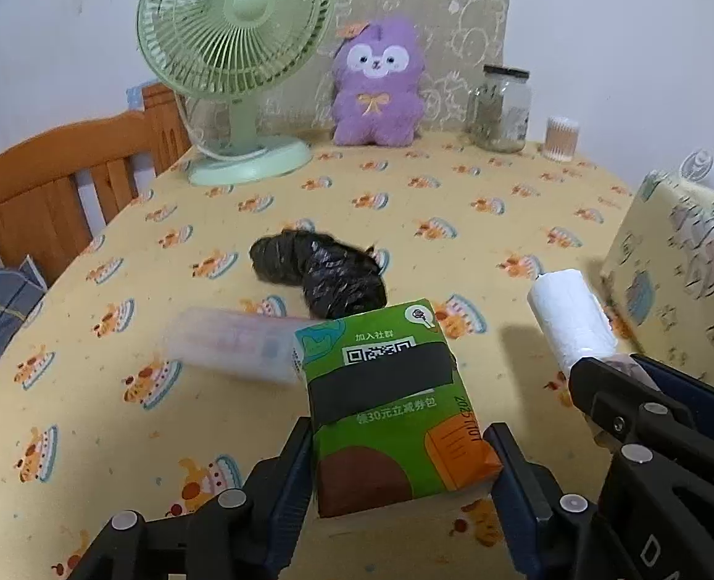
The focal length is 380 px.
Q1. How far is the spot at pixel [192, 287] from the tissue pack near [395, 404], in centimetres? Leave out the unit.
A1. 20.5

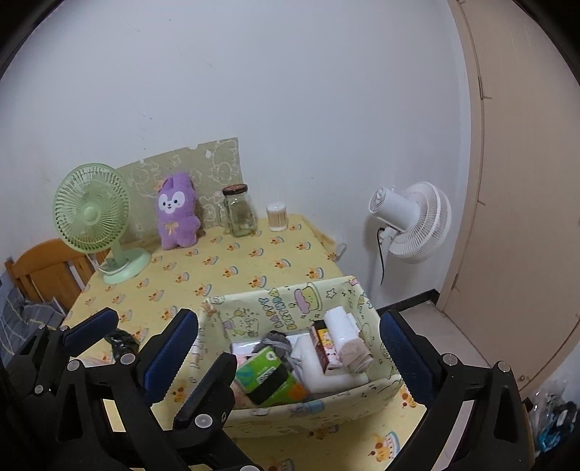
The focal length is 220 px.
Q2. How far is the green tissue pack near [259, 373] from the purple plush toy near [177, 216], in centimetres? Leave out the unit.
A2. 51.6

